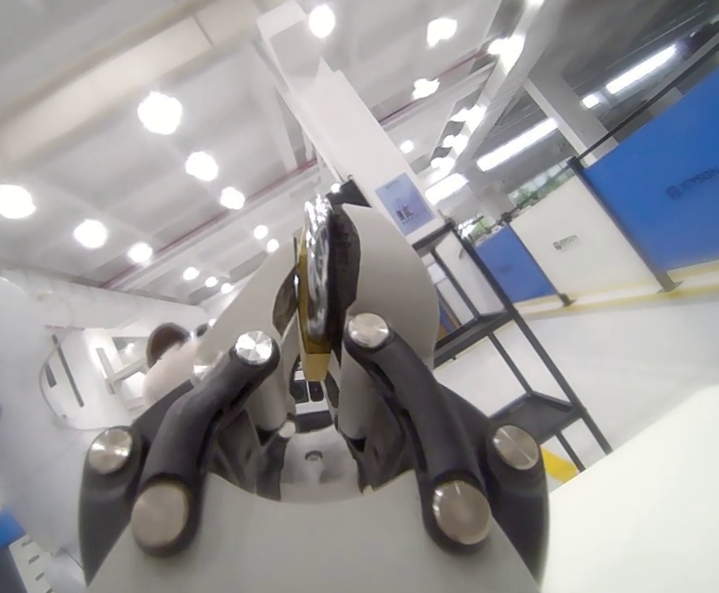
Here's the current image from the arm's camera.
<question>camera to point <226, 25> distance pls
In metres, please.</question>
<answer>approx. 2.77 meters</answer>
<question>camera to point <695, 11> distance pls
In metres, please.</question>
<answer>approx. 5.11 meters</answer>
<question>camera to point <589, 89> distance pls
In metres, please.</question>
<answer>approx. 5.83 meters</answer>
